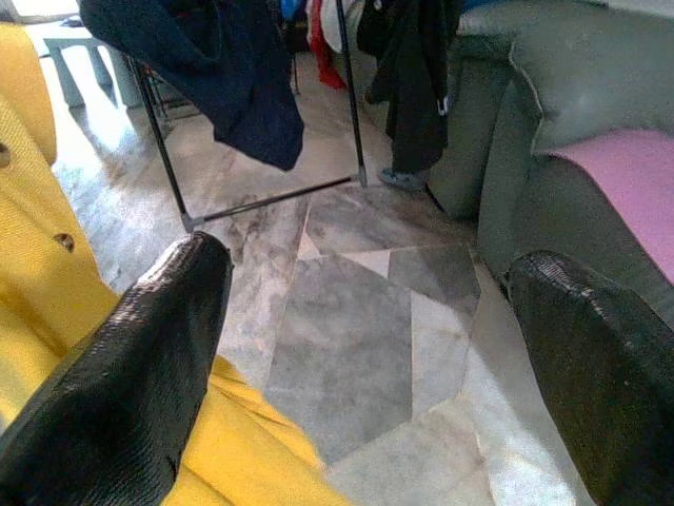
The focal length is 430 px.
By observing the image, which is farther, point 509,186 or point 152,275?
point 509,186

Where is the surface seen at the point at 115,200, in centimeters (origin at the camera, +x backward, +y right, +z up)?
(-133.0, -69.4, 15.1)

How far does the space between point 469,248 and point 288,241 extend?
49.6cm

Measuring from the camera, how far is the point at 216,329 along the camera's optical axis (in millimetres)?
91

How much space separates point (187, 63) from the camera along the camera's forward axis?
0.54m

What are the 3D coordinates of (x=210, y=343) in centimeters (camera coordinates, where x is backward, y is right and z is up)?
(-8.6, -2.6, -1.9)

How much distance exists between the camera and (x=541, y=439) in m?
0.81

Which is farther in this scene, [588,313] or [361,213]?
[361,213]

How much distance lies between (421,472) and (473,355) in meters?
0.28

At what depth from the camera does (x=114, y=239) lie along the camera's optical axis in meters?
1.20

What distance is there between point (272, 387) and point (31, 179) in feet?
2.54

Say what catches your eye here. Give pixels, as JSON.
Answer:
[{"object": "yellow garment", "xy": [42, 264]}]

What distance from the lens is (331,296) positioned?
3.452 feet

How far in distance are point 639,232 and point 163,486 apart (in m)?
0.67

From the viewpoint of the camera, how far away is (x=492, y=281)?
1.08m

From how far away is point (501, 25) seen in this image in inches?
32.59

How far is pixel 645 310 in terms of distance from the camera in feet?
0.23

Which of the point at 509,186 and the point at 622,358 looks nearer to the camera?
the point at 622,358
